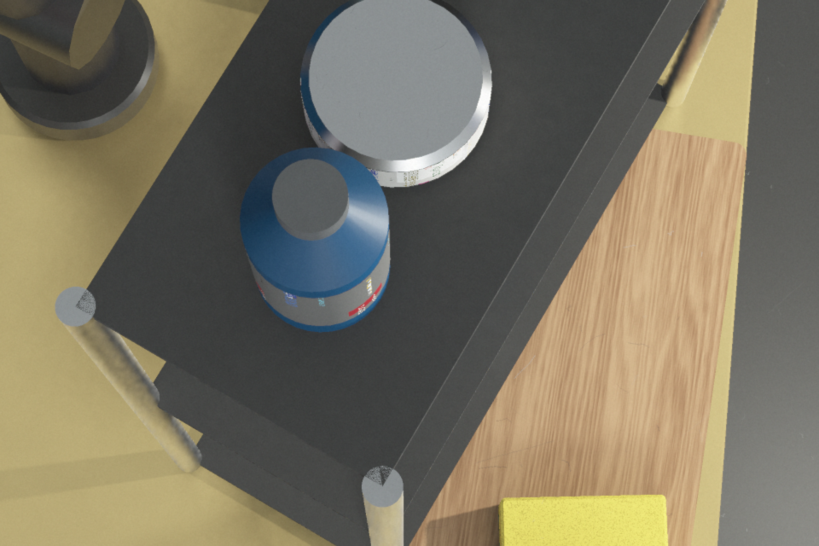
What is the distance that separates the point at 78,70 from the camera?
4.760ft

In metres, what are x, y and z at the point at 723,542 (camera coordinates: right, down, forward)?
(0.328, 0.282, 2.254)

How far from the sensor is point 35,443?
1.479m

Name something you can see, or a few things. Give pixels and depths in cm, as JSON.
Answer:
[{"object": "bottle", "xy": [317, 238], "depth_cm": 85.4}]

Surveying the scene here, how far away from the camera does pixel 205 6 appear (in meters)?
1.547

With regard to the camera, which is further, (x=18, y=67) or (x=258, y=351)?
(x=18, y=67)

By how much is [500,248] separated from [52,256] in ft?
2.000

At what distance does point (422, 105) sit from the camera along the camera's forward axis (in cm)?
94.9

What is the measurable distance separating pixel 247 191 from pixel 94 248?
64.2 centimetres

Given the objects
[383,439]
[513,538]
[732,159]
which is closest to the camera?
[383,439]

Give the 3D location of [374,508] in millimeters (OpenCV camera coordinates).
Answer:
(-16, 105, 960)

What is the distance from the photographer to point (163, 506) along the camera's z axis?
4.821ft

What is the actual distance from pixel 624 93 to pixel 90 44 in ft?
1.143

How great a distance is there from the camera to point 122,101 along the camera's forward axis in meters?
1.495

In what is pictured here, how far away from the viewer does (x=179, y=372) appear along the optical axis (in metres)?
1.220

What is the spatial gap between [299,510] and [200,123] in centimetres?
53.1

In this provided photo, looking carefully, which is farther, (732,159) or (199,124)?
(732,159)

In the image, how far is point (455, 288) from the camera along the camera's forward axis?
0.967m
